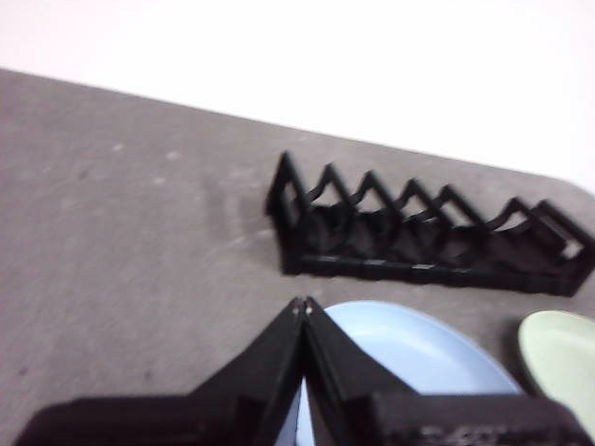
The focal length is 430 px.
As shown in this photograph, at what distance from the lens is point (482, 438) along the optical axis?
5.2 cm

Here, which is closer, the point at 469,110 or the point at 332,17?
the point at 332,17

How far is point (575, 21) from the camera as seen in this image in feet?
2.696

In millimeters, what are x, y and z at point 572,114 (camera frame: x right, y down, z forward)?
(608, -241, 957)

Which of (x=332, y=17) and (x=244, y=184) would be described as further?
(x=332, y=17)

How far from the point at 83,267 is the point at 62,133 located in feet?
0.817

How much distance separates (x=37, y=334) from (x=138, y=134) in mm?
351

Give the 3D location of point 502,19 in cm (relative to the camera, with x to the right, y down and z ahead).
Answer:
(37.1, -36.8, 78.4)

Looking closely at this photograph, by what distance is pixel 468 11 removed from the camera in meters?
0.759

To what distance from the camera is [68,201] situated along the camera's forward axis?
414mm

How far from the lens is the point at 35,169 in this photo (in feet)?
1.445

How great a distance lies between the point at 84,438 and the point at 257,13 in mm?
717

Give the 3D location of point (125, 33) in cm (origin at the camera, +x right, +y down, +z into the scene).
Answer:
(-25.3, -27.8, 64.5)

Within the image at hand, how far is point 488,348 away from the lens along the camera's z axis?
417mm

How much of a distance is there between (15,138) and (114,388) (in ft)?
1.130

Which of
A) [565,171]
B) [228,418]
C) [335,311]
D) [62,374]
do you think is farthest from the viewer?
[565,171]

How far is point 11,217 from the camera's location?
1.222 feet

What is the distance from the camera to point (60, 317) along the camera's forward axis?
302 mm

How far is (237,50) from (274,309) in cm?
48.5

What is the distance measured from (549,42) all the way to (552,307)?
1.899 ft

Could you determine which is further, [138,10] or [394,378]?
[138,10]

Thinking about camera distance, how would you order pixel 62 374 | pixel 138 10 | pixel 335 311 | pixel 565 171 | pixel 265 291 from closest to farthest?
pixel 62 374 < pixel 335 311 < pixel 265 291 < pixel 138 10 < pixel 565 171

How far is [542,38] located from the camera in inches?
32.54
